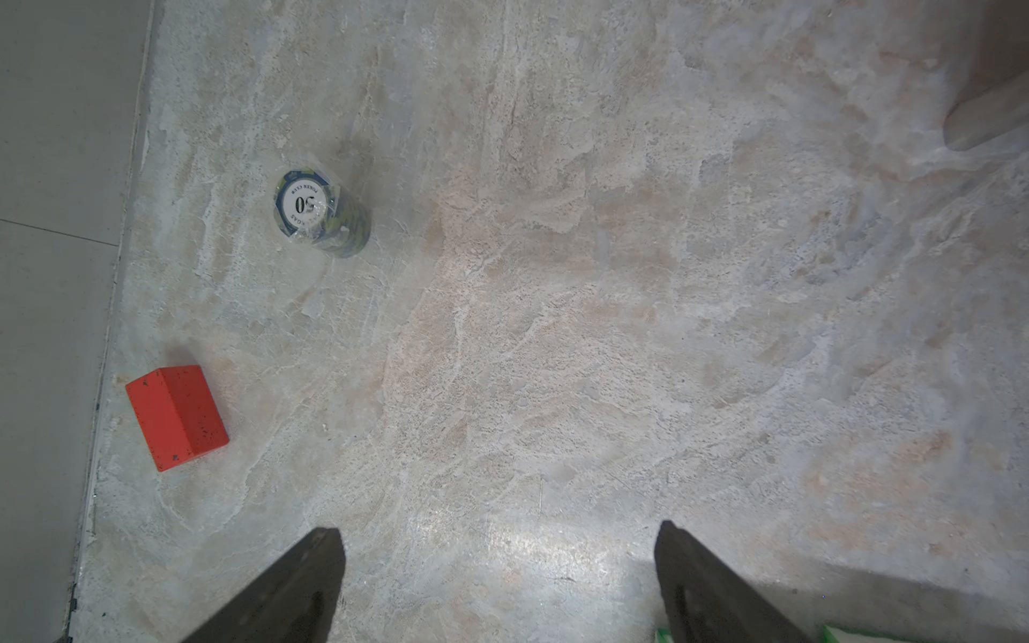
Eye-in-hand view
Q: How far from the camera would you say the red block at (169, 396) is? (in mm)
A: Approximately 227 mm
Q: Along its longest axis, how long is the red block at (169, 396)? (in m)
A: Approximately 0.057 m
